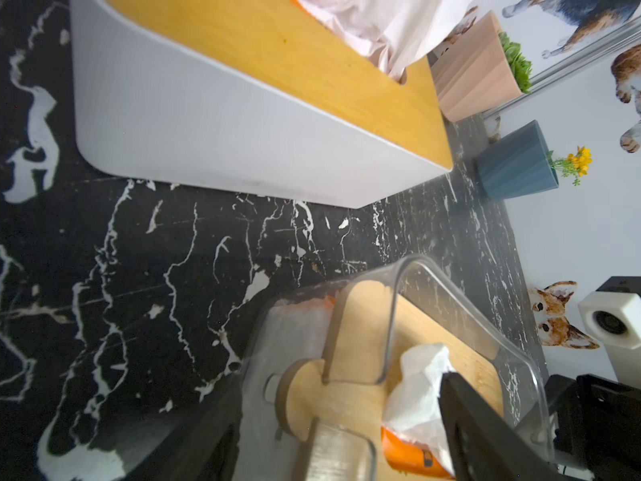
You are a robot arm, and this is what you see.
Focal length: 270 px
Operator: can u tell if the tissue paper at pixel (392,31) is left or right of gripper
Robot: Easy: right.
Operator: how far forward along the gripper's pointing direction is the tissue paper at pixel (392,31) relative to the finger tips
Robot: Approx. 13.6 cm.
Operator: Quick one: in the hand's frame, is the tissue paper at pixel (392,31) up or down from the tool line, and how far?
Robot: That's 11.8 cm up, gripper frame.
